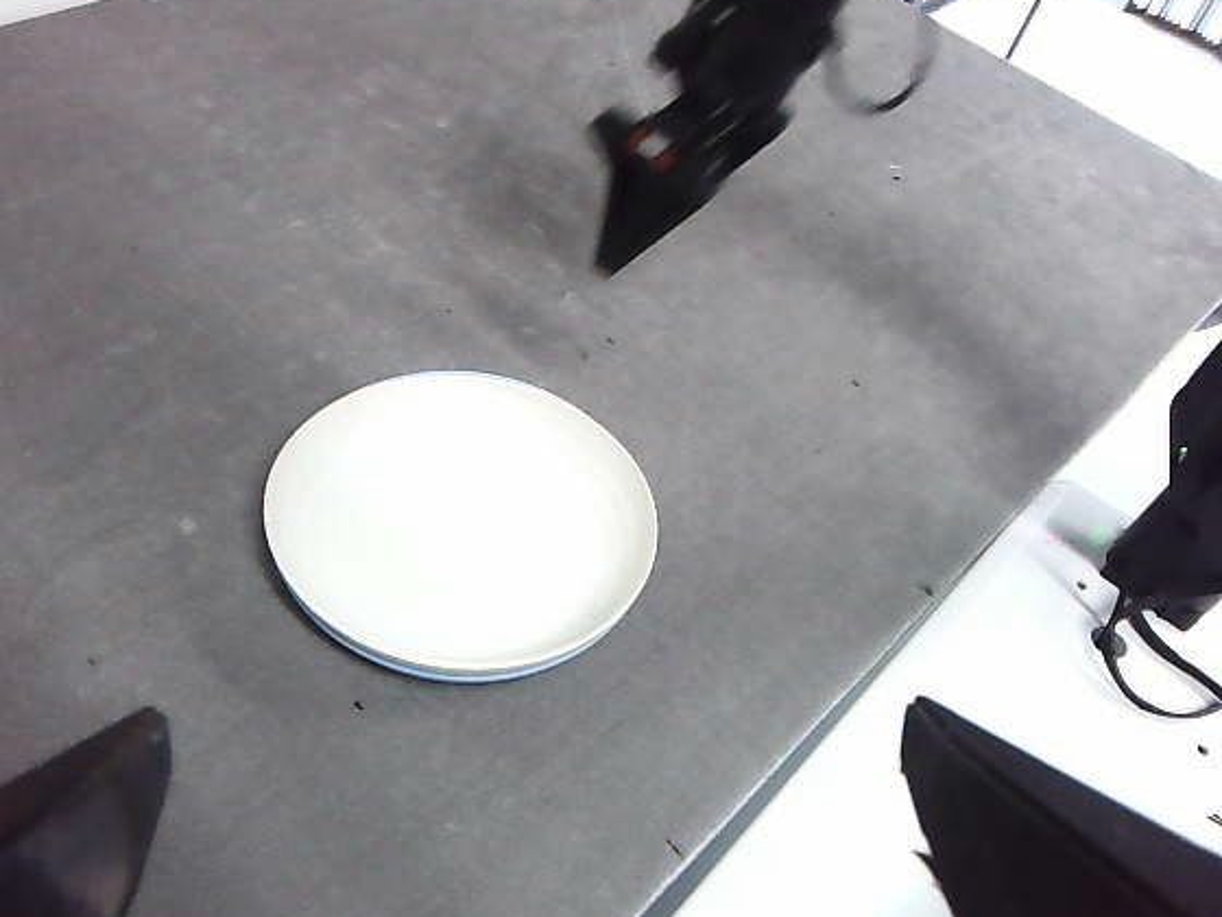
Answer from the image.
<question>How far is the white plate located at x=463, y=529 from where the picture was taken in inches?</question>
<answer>21.0 inches</answer>
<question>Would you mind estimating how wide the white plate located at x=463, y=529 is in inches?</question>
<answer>8.1 inches</answer>
